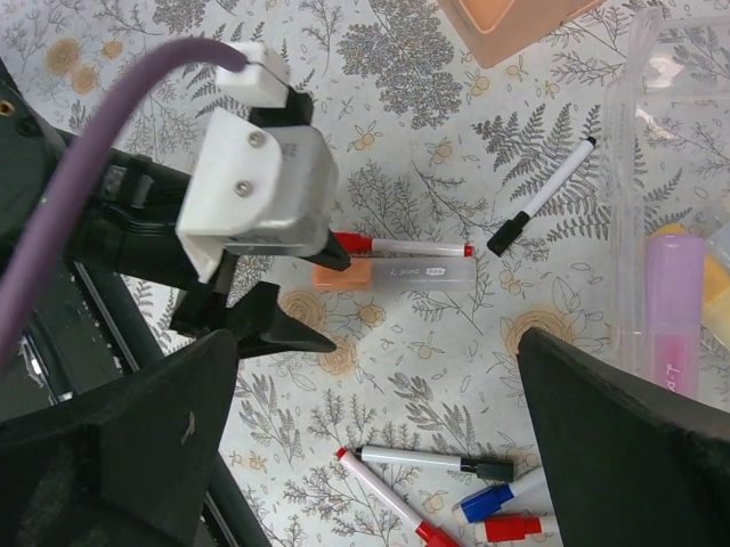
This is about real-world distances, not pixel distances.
<question>what is distance between point (473, 74) and point (441, 407)
Round it. Say it as you would aloud.</question>
<answer>ten inches</answer>
<question>please estimate depth for point (129, 366)
Round it. Say it as you would aloud.</question>
<answer>sixteen inches</answer>
<question>Range to point (473, 74)? Round it. Say it as you would aloud.</question>
<answer>fifteen inches</answer>
<question>Taking 6 inches as the threshold, is point (70, 415) beyond it from the camera? Write 1 for yes and 0 for no.</question>
<answer>0</answer>
<question>point (128, 261) further than 15 inches from cam
Write 1 for yes and 0 for no.</question>
<answer>0</answer>
<question>Let me check the distance from point (70, 415) to point (113, 188). Round it. Say it as you would aloud.</question>
<answer>six inches</answer>
<question>farther from camera: point (113, 188) than point (441, 407)? Write 1 for yes and 0 for no.</question>
<answer>0</answer>
<question>Let me know the depth of point (285, 368). Round it. Say it as you would aloud.</question>
<answer>fourteen inches</answer>
